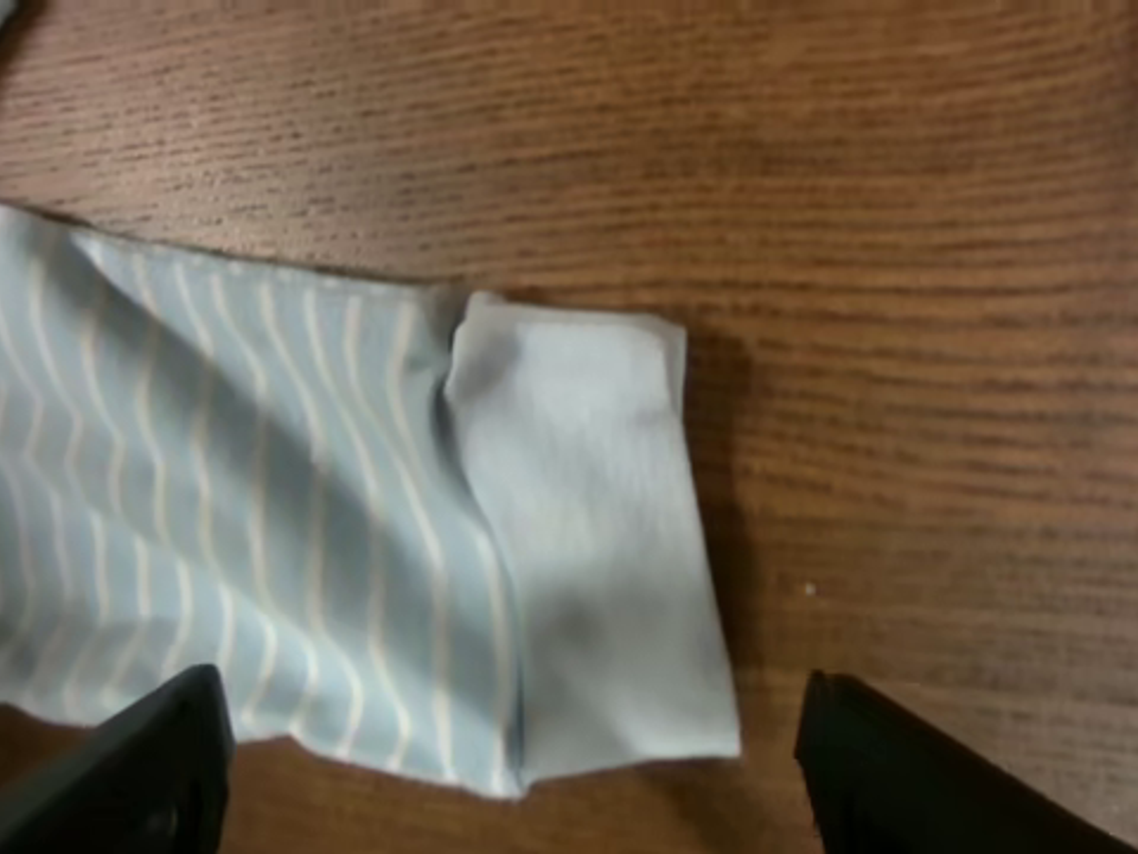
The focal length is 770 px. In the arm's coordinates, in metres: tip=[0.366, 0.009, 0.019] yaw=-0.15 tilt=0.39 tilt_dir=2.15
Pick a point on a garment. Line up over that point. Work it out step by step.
Garment: at (164, 459)
Spot straight below the gripper: (583, 616)
Gap right in the image ≈ -0.082 m
Gap up in the image ≈ 0.021 m
Image right, in the arm's axes = (cos(yaw), sin(yaw)) = (cos(-0.15), sin(-0.15)) = (0.989, -0.149)
Image up, in the arm's axes = (-sin(yaw), cos(yaw)) = (0.149, 0.989)
Move = gap right × image right + gap up × image up = -0.082 × (0.989, -0.149) + 0.021 × (0.149, 0.989) = (-0.078, 0.033) m
Goal = tip + move = (0.366, 0.009) + (-0.078, 0.033) = (0.288, 0.042) m
Distance to move = √((-0.078)² + 0.033²) = 0.085 m
Lined up to begin with (within 0.02 m)? 0.085 ≥ 0.02, so no
